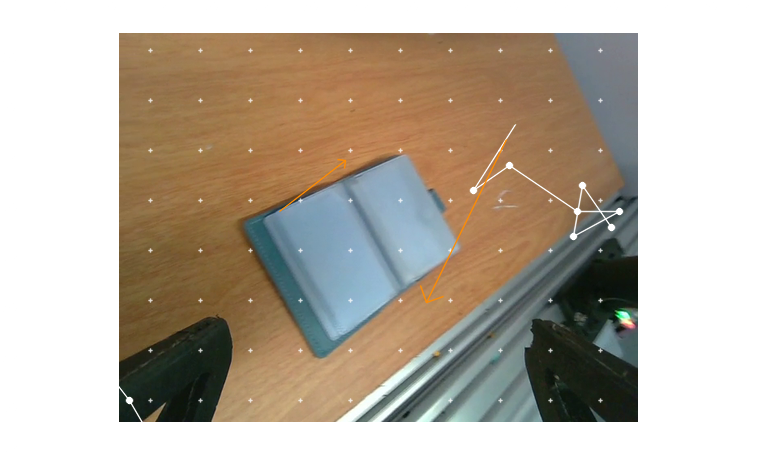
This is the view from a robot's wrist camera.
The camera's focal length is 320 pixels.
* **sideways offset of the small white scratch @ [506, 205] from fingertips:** Right by 14.5 centimetres.
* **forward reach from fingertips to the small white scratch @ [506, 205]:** 27.0 centimetres.
